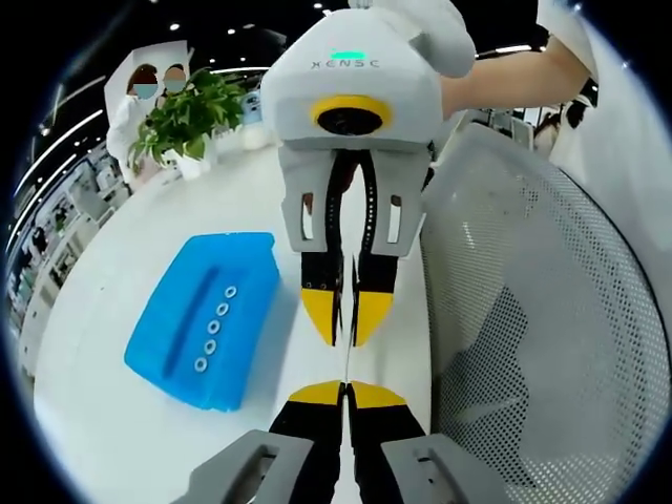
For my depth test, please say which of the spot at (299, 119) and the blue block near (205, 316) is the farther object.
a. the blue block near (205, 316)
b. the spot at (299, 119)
a
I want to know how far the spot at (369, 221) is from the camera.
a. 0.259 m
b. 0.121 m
b
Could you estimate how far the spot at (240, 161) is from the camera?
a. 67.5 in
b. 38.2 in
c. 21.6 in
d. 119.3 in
c
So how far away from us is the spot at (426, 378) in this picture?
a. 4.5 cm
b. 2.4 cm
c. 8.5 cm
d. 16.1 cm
d
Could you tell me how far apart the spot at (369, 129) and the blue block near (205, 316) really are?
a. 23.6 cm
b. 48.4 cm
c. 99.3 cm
a
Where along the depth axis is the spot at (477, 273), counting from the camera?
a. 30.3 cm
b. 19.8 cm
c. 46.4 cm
b
